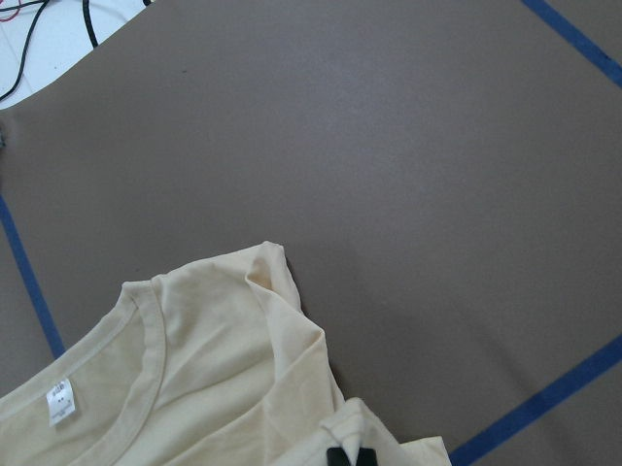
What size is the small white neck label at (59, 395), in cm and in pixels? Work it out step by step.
Actual span ~ 2.4 cm
Edge pixels: (58, 382), (62, 419)
Span in pixels = sqrt((62 - 58)**2 + (419 - 382)**2) = 37 px
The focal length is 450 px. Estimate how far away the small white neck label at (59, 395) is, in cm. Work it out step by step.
Depth = focal length * actual span / span in pixels = 450 * 2.4 / 37 = 29.2 cm
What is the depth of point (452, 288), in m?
0.26
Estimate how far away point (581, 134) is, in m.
0.26
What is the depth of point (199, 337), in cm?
28.8
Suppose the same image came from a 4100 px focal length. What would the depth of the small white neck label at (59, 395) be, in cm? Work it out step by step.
Depth = focal length * actual span / span in pixels = 4100 * 2.4 / 37 = 265.9 cm
